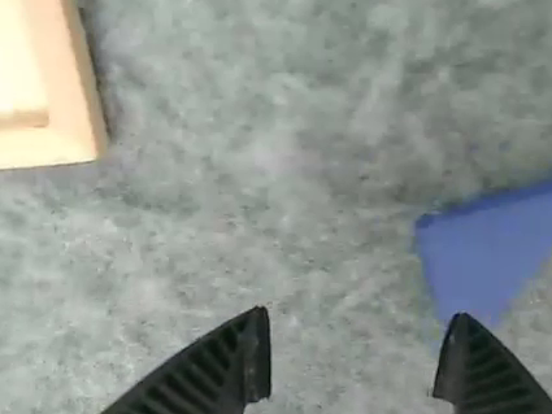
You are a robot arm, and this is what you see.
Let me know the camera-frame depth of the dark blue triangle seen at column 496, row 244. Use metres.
approx. 0.152 metres
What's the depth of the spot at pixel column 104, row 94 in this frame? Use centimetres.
approx. 15.3 centimetres
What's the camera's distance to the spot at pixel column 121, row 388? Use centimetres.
approx. 18.3 centimetres
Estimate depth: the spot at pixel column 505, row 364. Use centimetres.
approx. 10.6 centimetres
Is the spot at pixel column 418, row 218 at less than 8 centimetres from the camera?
no
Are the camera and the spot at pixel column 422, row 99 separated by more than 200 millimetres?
no
